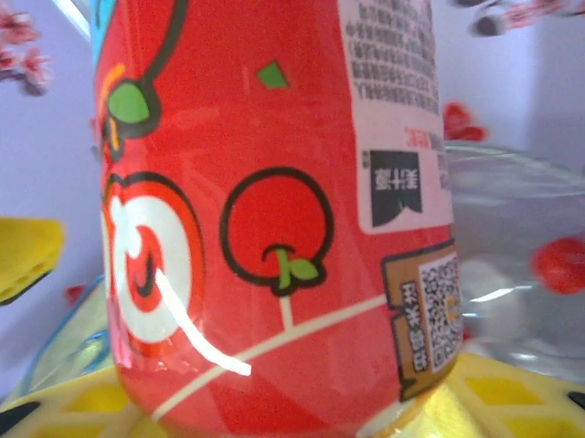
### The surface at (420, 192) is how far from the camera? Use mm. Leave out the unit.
70

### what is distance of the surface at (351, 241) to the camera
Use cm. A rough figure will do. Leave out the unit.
6

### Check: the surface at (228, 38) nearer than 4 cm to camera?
No

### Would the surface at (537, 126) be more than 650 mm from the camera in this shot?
No

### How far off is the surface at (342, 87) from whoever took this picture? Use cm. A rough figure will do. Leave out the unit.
6

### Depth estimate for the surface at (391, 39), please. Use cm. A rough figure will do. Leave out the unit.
7

